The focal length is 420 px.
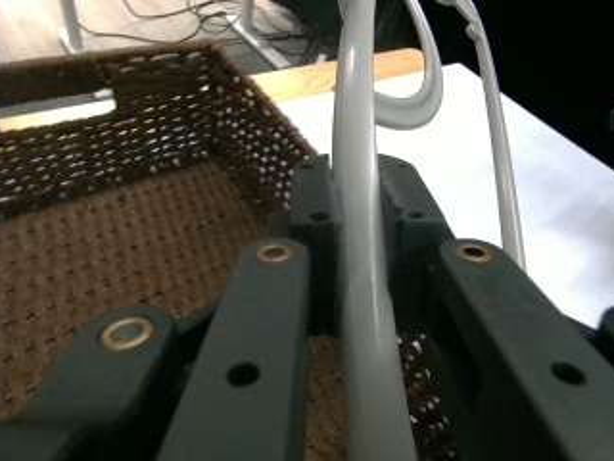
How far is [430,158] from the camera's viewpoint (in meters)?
0.523

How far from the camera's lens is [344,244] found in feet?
0.304

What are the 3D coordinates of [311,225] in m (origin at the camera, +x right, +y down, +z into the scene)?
(0.001, -0.001, 0.087)

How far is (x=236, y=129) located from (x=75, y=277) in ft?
0.577

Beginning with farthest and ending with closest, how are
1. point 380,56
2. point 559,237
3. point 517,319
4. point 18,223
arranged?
point 380,56
point 559,237
point 18,223
point 517,319

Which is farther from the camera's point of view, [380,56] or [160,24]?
[160,24]

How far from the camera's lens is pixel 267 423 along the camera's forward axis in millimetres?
47

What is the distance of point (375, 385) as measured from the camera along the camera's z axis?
78 millimetres

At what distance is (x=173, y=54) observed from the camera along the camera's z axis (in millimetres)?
343

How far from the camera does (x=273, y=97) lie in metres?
0.572

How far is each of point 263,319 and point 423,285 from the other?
0.134 feet

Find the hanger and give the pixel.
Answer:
(363, 289)

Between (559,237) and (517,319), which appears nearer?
(517,319)

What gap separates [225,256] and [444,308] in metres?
0.290

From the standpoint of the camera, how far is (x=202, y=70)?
365mm

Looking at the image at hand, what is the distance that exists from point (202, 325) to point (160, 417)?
0.065 ft

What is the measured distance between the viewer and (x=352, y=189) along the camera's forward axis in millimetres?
98

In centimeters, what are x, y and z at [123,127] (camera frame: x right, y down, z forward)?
(-15.6, -8.8, 36.0)
